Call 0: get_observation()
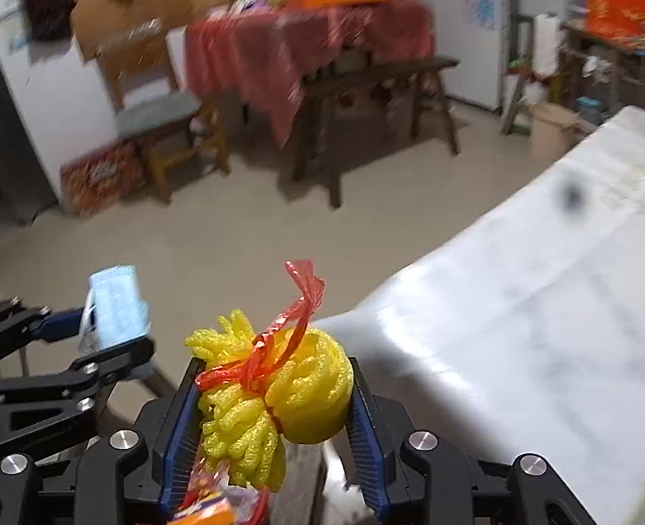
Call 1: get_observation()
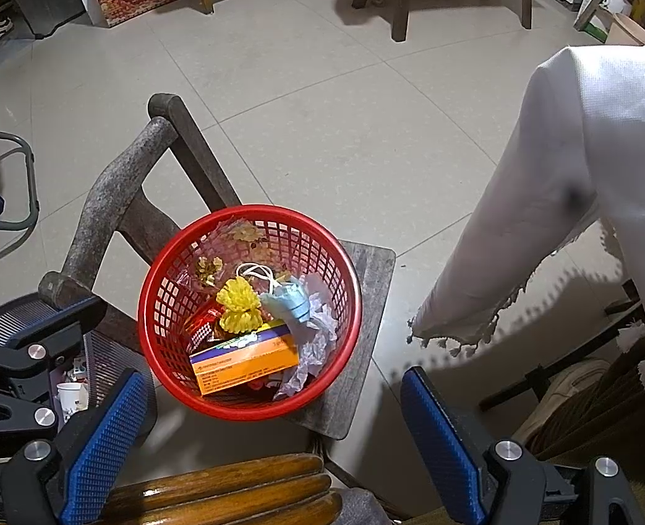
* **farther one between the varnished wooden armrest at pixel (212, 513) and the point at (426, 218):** the point at (426, 218)
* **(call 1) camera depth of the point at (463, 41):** 1.20 m
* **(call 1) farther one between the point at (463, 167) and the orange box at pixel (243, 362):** the point at (463, 167)
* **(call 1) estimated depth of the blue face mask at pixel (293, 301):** 0.32 m
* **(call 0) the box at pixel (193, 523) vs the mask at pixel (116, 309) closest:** the mask
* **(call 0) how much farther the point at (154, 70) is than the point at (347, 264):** 0.34 m
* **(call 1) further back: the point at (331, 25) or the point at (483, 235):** the point at (331, 25)
